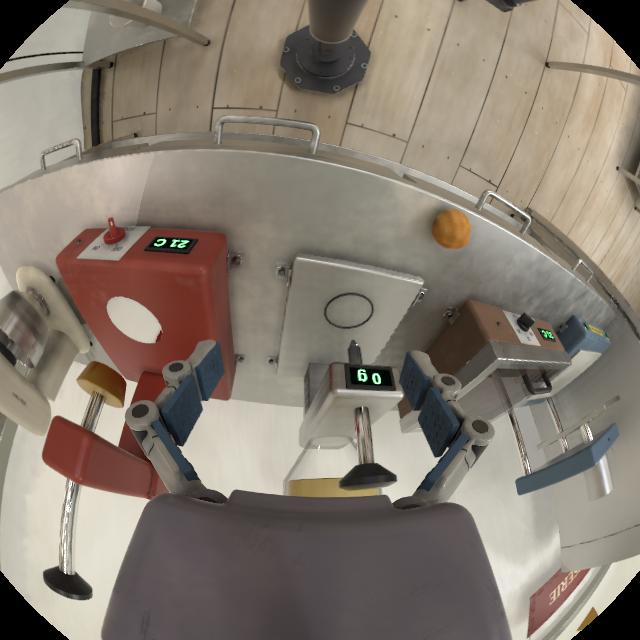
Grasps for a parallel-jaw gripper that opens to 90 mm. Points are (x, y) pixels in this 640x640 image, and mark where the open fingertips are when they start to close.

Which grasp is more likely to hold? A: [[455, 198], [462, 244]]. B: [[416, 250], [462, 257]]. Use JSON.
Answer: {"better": "A", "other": "misses"}

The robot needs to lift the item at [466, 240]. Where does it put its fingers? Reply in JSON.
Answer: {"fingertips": [[430, 244], [468, 208]]}

